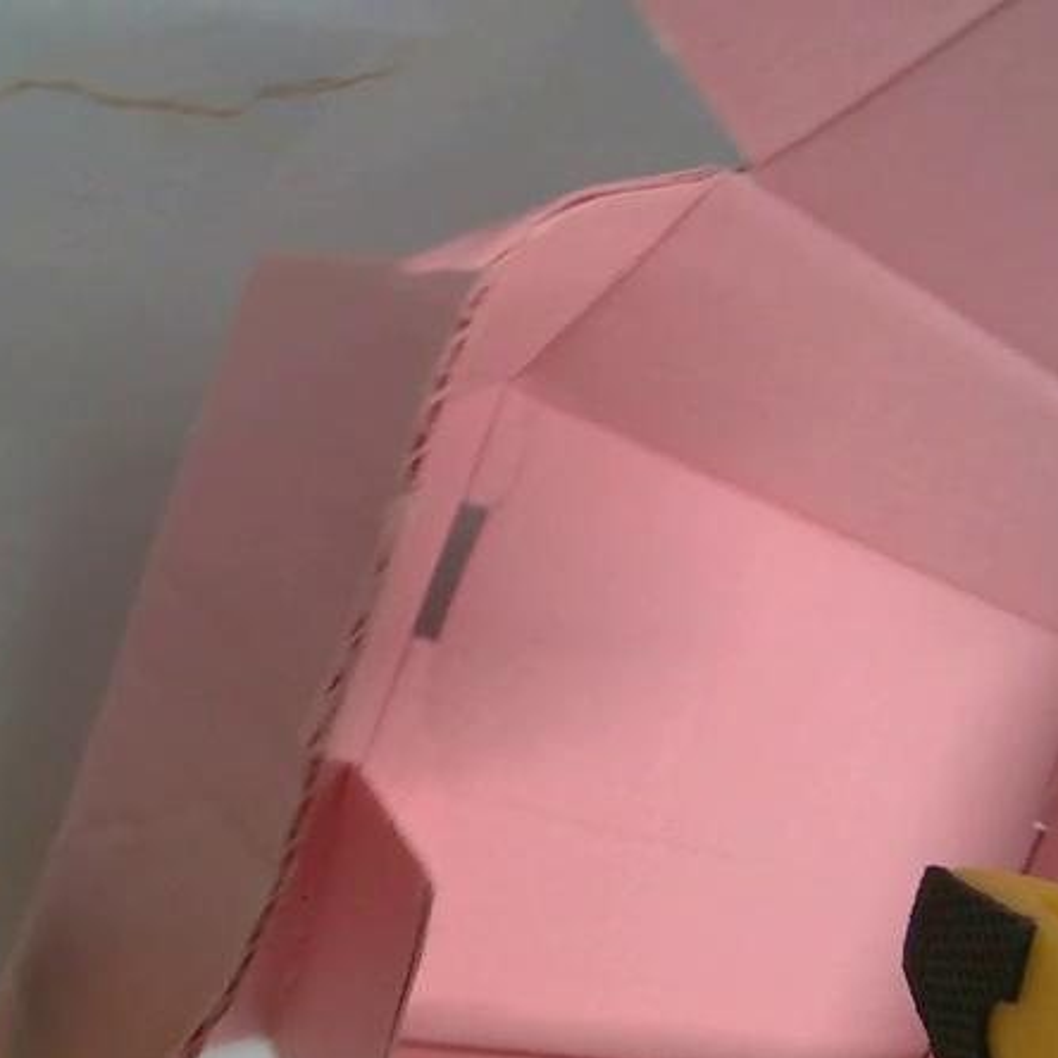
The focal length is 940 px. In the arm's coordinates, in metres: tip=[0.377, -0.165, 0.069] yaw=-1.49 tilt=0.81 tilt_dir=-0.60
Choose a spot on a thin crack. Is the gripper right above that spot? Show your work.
Thin crack: at (296, 89)
Where the gripper would land: (257, 856)
Gap right in the picture ≈ 0.003 m
Gap up in the picture ≈ 0.121 m
Picture right, in the arm's axes = (cos(yaw), sin(yaw)) = (cos(-1.49), sin(-1.49)) = (0.081, -0.997)
Picture up, in the arm's axes = (-sin(yaw), cos(yaw)) = (0.997, 0.081)
Move = gap right × picture right + gap up × picture up = 0.003 × (0.081, -0.997) + 0.121 × (0.997, 0.081) = (0.121, 0.007) m
Target = tip + move = (0.377, -0.165) + (0.121, 0.007) = (0.498, -0.158) m
Distance to move = √(0.121² + 0.007²) = 0.121 m
Lined up (within 0.02 m)? 0.121 ≥ 0.02, so no
